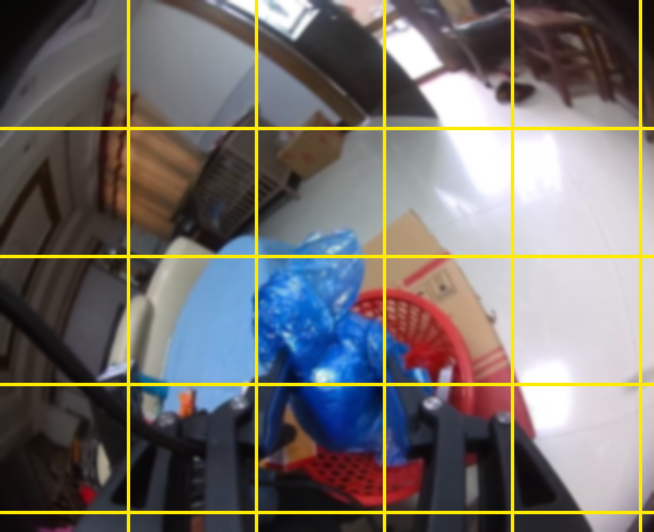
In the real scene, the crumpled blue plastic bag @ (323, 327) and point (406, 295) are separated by 16 cm, point to point.
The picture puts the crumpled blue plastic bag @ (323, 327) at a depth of 11 cm.
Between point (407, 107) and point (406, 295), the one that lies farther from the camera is point (407, 107).
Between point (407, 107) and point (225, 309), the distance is 171 cm.
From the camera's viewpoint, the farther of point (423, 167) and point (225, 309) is point (423, 167).
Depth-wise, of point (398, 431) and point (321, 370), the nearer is point (398, 431).
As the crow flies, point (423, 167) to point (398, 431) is 135 cm.
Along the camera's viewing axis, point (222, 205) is 226 cm out.
